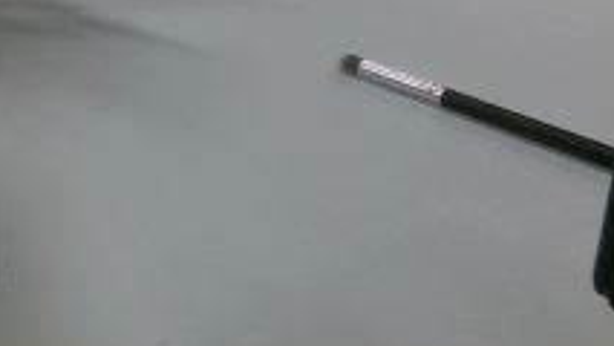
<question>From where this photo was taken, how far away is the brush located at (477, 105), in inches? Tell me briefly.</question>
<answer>From the lens, the brush located at (477, 105) is about 10.2in away.</answer>
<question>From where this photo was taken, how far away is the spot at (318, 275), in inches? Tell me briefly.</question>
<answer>From the lens, the spot at (318, 275) is about 8.1in away.</answer>
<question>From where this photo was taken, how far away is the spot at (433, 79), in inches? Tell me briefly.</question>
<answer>From the lens, the spot at (433, 79) is about 11.1in away.</answer>
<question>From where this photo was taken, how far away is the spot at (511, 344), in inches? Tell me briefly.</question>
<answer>From the lens, the spot at (511, 344) is about 7.4in away.</answer>
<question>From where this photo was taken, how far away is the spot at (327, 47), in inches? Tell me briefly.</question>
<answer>From the lens, the spot at (327, 47) is about 12.0in away.</answer>
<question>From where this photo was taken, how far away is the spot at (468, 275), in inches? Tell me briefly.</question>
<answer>From the lens, the spot at (468, 275) is about 8.1in away.</answer>
